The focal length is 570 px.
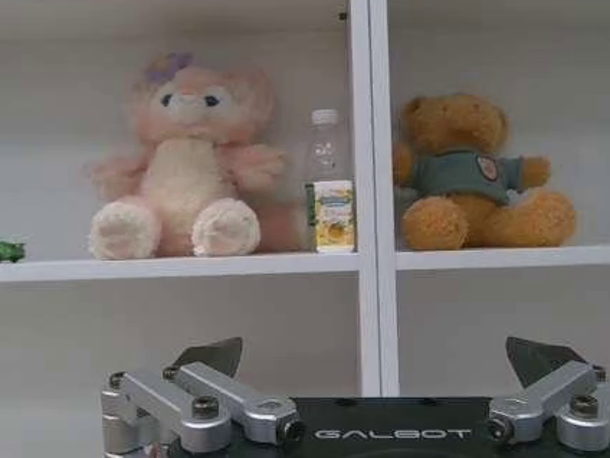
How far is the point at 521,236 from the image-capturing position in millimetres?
630

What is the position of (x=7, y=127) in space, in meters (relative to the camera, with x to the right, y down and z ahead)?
(-0.433, -0.149, 0.856)

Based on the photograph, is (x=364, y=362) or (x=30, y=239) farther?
(x=30, y=239)

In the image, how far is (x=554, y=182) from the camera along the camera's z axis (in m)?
0.815

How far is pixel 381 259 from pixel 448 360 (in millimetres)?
314

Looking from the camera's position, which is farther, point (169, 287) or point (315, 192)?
point (169, 287)

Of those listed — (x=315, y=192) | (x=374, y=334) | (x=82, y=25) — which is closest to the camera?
(x=374, y=334)

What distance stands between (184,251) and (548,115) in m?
0.556

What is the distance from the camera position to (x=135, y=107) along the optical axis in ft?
2.482

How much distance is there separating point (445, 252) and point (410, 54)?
14.57 inches

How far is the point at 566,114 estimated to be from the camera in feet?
2.667

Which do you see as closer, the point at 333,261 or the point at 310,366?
the point at 333,261

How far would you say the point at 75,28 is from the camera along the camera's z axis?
0.809 m

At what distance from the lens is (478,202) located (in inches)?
27.10

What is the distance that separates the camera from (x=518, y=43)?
815 mm

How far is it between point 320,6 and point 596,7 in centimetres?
38.1

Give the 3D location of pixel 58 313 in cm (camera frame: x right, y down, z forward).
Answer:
(-35.4, 12.1, 84.6)

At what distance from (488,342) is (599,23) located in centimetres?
49.8

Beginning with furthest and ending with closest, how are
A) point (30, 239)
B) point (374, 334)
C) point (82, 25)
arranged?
point (30, 239) → point (82, 25) → point (374, 334)

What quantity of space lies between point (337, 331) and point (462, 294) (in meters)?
0.192

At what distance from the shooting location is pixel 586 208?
81.2cm

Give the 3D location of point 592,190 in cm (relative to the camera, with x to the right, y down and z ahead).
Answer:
(42.9, -5.7, 81.2)

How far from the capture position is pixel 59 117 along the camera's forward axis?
851mm
